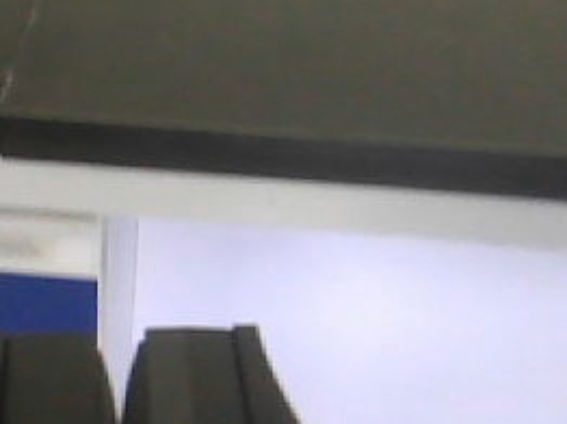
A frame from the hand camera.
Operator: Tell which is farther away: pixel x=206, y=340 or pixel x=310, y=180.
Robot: Pixel x=310, y=180.
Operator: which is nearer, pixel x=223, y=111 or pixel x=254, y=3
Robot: Pixel x=223, y=111.
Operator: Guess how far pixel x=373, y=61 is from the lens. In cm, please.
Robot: 51.8 centimeters.
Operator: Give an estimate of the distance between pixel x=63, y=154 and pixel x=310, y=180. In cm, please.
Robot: 10.8 centimeters.
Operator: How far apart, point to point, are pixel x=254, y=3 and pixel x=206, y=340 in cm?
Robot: 46.3 centimeters.
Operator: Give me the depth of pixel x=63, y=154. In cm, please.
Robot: 46.0 centimeters.
